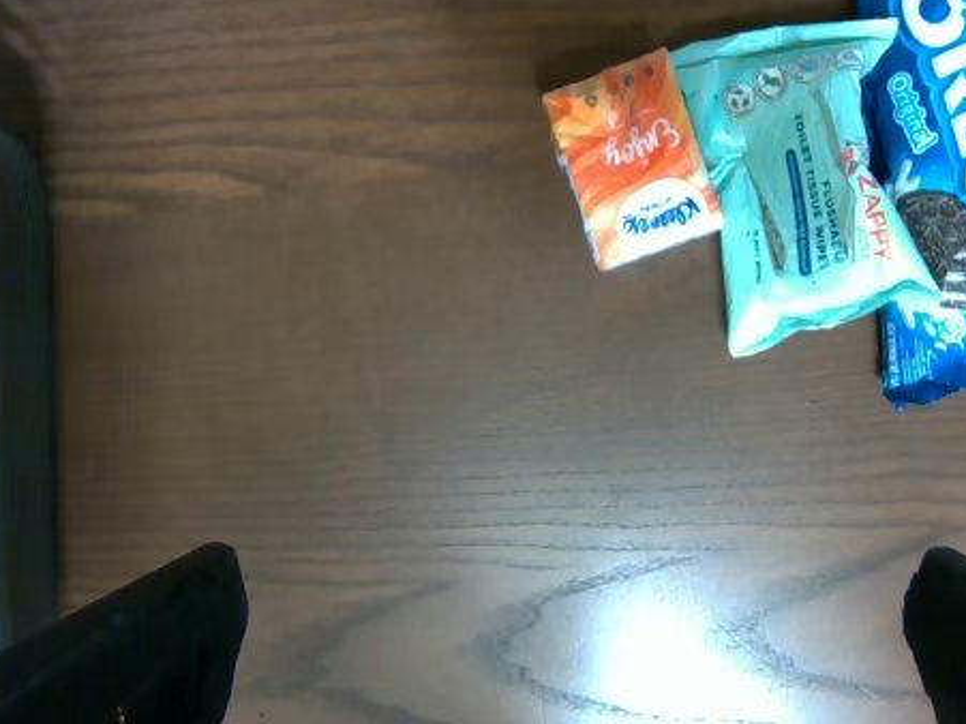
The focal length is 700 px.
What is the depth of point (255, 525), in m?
0.316
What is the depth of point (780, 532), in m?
0.302
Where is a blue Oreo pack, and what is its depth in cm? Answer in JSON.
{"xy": [958, 341], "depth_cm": 26.5}
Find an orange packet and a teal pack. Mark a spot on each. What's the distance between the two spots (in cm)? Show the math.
Orange packet: at (630, 155), depth ~ 27.1 cm
Teal pack: at (819, 251), depth ~ 25.8 cm
Gap in the image plane ~ 7.9 cm
Depth gap = 27.1 - 25.8 = 1.3 cm
Total distance = sqrt(gap in the image plane**2 + depth gap**2) = sqrt(7.9**2 + 1.3**2) = 8.0 cm
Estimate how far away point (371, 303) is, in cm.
31.0
